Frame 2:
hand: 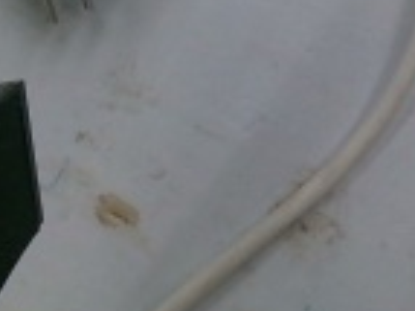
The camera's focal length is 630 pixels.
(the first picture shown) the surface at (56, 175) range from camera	8.9 in
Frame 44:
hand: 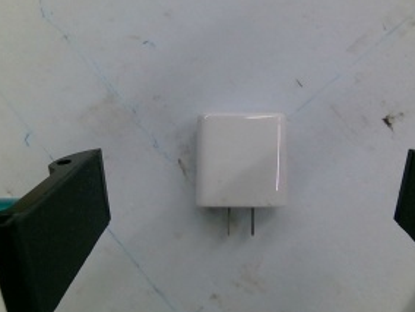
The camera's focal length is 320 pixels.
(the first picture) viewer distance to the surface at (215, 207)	8.7 in
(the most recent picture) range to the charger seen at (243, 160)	6.4 in
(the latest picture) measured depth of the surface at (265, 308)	7.0 in
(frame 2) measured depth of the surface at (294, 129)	8.4 in
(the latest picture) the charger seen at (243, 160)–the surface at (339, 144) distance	2.5 in
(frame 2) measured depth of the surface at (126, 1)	8.5 in
